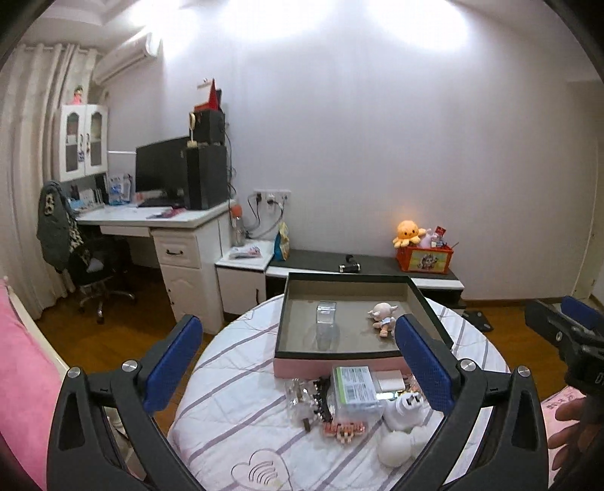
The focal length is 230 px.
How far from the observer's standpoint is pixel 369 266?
132.7 centimetres

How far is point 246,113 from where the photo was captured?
1.289 metres

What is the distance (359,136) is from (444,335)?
4.093 feet

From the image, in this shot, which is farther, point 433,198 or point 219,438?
point 433,198

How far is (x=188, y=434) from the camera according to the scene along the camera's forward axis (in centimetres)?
19.8

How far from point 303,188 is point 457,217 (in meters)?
1.068

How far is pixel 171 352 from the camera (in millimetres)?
74

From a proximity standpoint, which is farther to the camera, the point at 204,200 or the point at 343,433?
the point at 204,200

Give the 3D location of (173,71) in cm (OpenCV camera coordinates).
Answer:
(-95.3, -136.4, 121.2)

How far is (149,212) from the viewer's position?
1.246m

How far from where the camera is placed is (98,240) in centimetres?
122.4

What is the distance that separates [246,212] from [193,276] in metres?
0.579

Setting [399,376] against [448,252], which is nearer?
[399,376]

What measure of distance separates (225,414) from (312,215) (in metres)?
1.315

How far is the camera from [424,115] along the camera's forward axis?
1112 millimetres

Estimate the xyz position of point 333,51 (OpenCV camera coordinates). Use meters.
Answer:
(0.229, -1.229, 1.056)

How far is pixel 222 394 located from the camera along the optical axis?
0.267m
